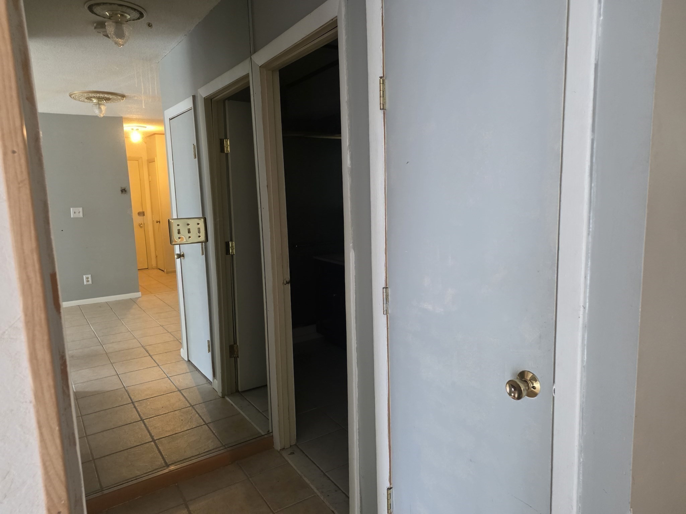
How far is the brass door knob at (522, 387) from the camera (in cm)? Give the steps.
Endpoints: (505, 385), (540, 385)
Physical size ≈ 8.5 cm
Apparent size = 540 - 505 = 35 px
Focal length ≈ 460 px
Depth = focal length × physical size / apparent size = 460 × 8.5 / 35 = 111.7 cm
